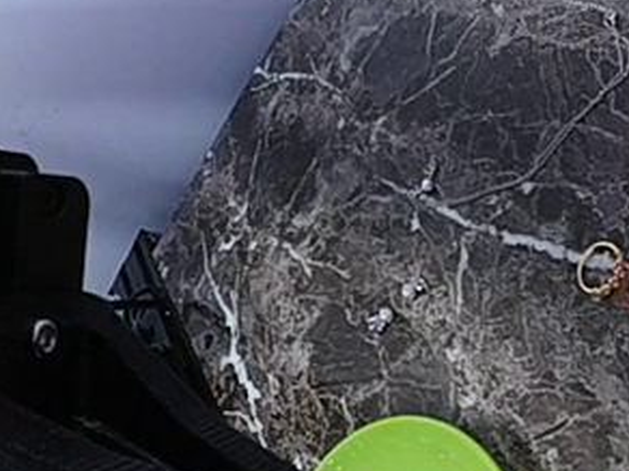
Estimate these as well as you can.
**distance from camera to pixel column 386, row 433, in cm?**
31.1cm

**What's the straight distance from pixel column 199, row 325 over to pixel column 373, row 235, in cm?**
19.0cm

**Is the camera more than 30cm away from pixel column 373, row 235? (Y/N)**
Y

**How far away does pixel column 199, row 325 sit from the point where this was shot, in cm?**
53.6cm

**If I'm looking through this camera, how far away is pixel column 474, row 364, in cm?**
30.7cm

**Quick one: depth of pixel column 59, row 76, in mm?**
621mm

